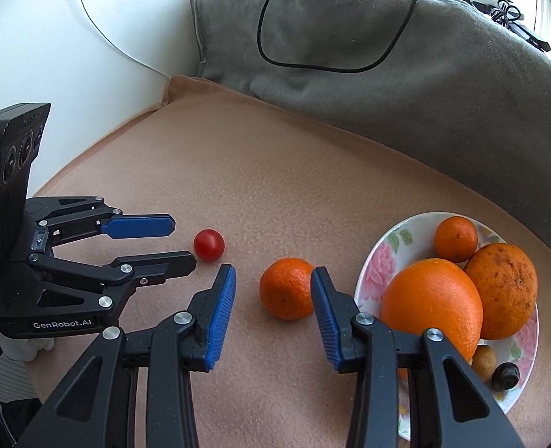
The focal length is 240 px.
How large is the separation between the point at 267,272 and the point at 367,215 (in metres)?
0.109

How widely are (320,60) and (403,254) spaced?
0.215m

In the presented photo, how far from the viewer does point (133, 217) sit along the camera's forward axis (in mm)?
158

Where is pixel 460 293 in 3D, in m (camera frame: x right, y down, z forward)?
(0.095, 0.037, 0.095)

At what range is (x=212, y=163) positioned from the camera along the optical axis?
0.260 metres

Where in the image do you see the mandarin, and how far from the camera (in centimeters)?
[287, 288], 13.9 centimeters

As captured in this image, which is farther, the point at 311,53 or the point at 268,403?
the point at 311,53

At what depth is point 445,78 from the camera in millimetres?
140

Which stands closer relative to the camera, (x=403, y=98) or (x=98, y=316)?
(x=98, y=316)

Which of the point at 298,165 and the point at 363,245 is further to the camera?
the point at 298,165

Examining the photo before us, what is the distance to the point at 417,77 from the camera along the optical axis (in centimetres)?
16.0

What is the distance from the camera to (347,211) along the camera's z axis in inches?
8.25

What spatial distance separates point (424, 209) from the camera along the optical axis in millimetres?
203

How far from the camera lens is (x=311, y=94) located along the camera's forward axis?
0.838ft

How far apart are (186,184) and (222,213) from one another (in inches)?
2.40

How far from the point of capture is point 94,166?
0.906ft

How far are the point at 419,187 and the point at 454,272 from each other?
0.135 m

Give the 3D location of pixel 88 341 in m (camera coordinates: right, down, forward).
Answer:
(-0.152, 0.100, 0.137)
